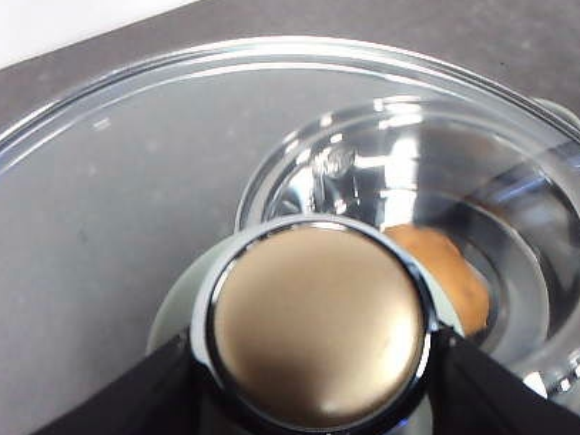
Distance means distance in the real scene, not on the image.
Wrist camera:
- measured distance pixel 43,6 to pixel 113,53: 8.7 centimetres
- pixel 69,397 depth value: 50.9 centimetres
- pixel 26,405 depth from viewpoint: 50.9 centimetres
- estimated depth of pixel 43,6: 72.9 centimetres
